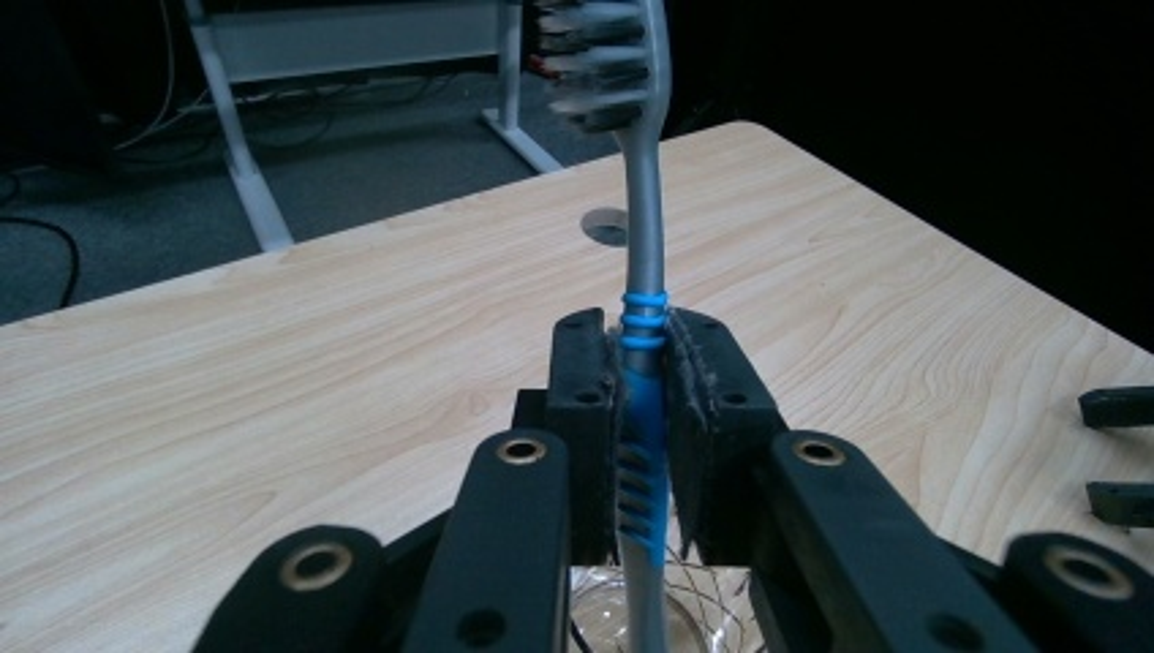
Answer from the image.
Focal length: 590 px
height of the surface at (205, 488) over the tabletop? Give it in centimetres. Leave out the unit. 0.0
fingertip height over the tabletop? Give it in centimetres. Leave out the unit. 17.7
